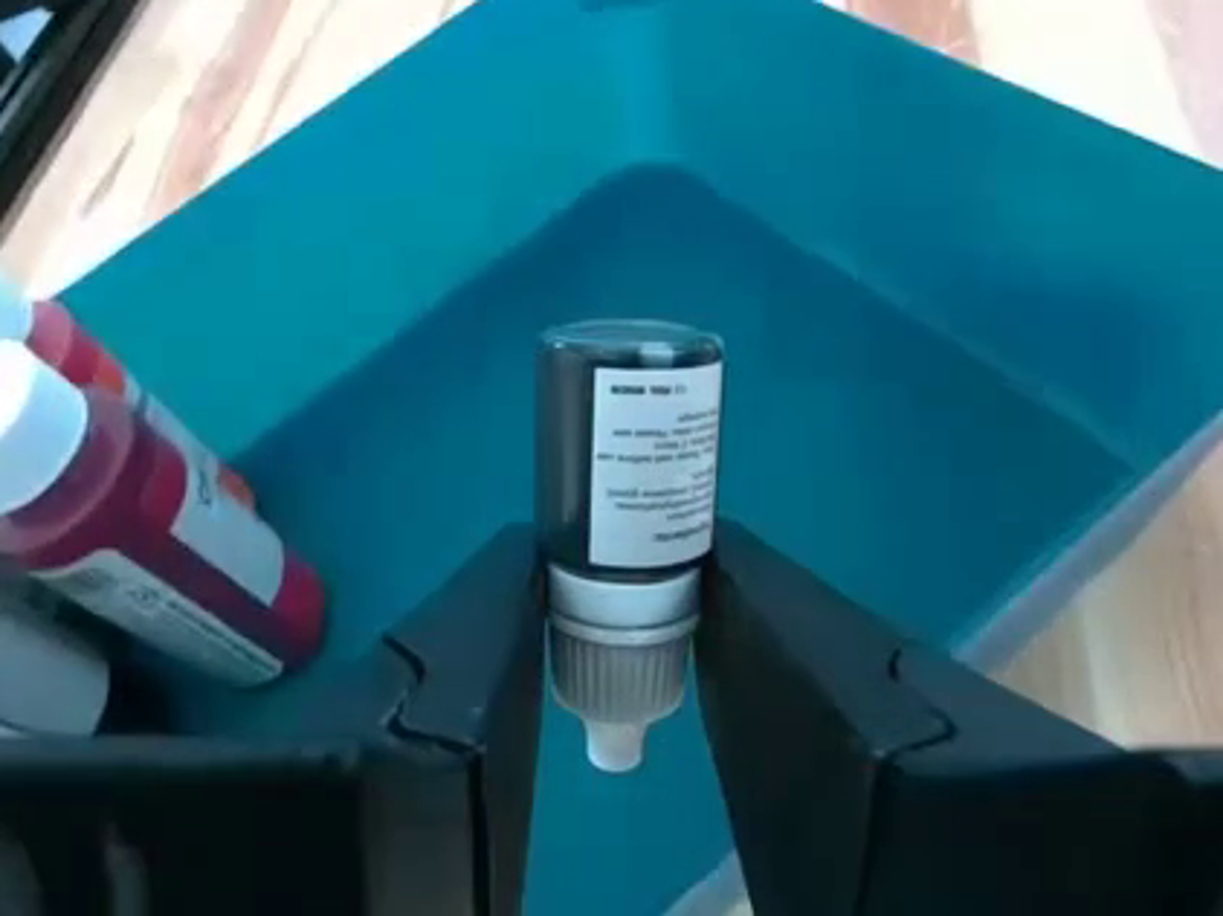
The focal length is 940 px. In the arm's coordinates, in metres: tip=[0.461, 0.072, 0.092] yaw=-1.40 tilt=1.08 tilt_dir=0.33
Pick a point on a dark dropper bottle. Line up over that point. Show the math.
Dark dropper bottle: pixel (627, 465)
Spot straight below the gripper: (626, 567)
Gap right in the image ≈ 0.005 m
Gap up in the image ≈ -0.003 m
Image right, in the arm's axes = (cos(yaw), sin(yaw)) = (cos(-1.40), sin(-1.40)) = (0.170, -0.985)
Image up, in the arm's axes = (-sin(yaw), cos(yaw)) = (0.985, 0.170)
Move = gap right · image right + gap up · image up = 0.005 · (0.170, -0.985) + (-0.003) · (0.985, 0.170) = (-0.002, -0.005) m
Goal = tip + move = (0.461, 0.072) + (-0.002, -0.005) = (0.459, 0.067) m
Length of the move = √((-0.002)² + (-0.005)²) = 0.005 m
Lined up before the move (within 0.02 m)? 0.005 < 0.02, so yes
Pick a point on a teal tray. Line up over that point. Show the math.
Teal tray: pixel (1114, 308)
Spot straight below the gripper: (626, 567)
Gap right in the image ≈ 0.085 m
Gap up in the image ≈ 0.071 m
Image right, in the arm's axes = (cos(yaw), sin(yaw)) = (cos(-1.40), sin(-1.40)) = (0.170, -0.985)
Image up, in the arm's axes = (-sin(yaw), cos(yaw)) = (0.985, 0.170)
Move = gap right · image right + gap up · image up = 0.085 · (0.170, -0.985) + 0.071 · (0.985, 0.170) = (0.084, -0.072) m
Goal = tip + move = (0.461, 0.072) + (0.084, -0.072) = (0.545, 0.000) m
Length of the move = √(0.084² + (-0.072)²) = 0.111 m
Lined up before the move (within 0.02 m)? 0.111 ≥ 0.02, so no
